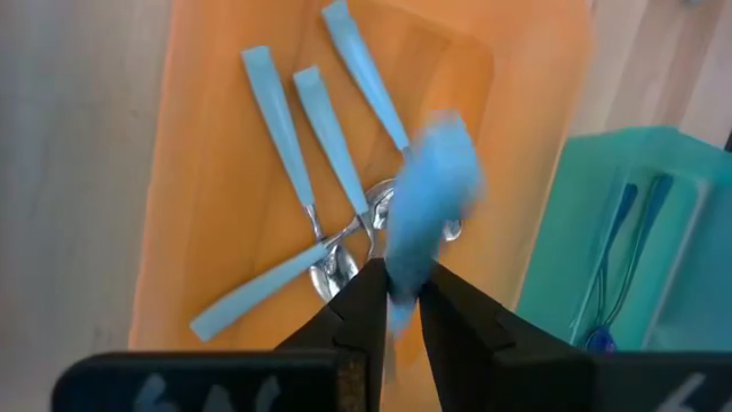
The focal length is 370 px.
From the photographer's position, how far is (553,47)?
25.2 cm

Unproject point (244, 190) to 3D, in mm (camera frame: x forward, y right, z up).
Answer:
(210, -71, 11)

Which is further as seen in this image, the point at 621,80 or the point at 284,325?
the point at 621,80

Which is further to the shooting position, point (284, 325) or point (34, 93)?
point (284, 325)

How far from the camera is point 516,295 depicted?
0.952ft

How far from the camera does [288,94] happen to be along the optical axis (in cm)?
20.6

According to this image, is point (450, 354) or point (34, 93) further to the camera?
point (34, 93)

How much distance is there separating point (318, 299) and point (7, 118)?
7.17 inches

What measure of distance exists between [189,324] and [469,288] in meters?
0.19

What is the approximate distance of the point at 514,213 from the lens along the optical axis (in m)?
0.27

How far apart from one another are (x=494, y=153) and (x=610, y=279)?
0.17m

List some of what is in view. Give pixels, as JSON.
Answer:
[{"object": "pale-blue spoon", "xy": [429, 199]}]

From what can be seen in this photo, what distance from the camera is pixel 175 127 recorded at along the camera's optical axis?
19.3 centimetres

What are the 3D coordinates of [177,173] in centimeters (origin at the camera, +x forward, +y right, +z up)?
(19.9, -10.3, 2.0)

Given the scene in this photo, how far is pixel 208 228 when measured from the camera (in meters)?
0.21

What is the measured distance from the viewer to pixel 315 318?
0.226 ft

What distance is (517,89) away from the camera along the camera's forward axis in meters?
0.25

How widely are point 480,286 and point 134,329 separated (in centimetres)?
22.8
